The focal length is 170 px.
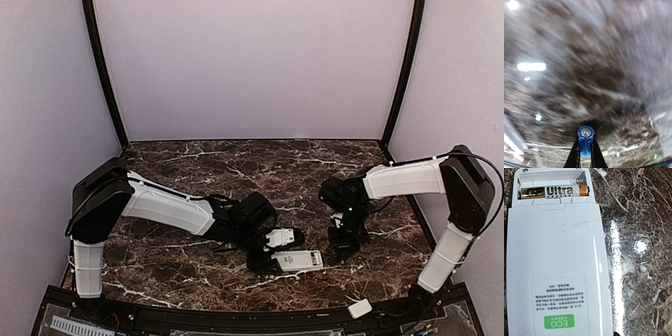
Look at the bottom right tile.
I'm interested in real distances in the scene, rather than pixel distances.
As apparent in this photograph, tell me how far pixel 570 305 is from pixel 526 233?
45 millimetres

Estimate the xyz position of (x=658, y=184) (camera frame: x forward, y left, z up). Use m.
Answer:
(0.137, -0.063, 0.058)

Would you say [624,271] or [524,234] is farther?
[624,271]

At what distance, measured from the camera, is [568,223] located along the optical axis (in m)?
0.09

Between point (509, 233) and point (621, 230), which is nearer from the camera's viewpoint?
point (509, 233)

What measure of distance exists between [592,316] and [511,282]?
4.5 centimetres

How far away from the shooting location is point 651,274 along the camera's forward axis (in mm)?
117

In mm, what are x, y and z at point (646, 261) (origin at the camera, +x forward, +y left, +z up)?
(118, -42, -7)

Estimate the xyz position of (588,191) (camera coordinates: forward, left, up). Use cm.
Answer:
(10.6, -0.1, 3.8)

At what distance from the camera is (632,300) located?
0.11 meters

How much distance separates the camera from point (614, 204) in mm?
123

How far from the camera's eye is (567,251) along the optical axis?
3.54 inches

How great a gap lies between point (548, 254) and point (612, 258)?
0.04 meters

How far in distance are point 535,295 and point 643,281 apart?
0.240ft

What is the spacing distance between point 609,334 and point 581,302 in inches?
0.91

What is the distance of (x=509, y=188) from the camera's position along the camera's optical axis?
0.11m

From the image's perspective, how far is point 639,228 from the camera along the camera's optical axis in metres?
0.12

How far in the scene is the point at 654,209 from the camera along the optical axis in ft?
0.42

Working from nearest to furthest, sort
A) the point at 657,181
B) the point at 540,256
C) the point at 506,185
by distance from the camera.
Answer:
the point at 540,256
the point at 506,185
the point at 657,181

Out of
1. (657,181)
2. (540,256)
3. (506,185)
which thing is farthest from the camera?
(657,181)

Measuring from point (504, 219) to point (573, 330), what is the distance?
8.3 centimetres

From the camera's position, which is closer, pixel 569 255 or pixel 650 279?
pixel 569 255

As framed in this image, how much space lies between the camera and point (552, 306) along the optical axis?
0.266 feet
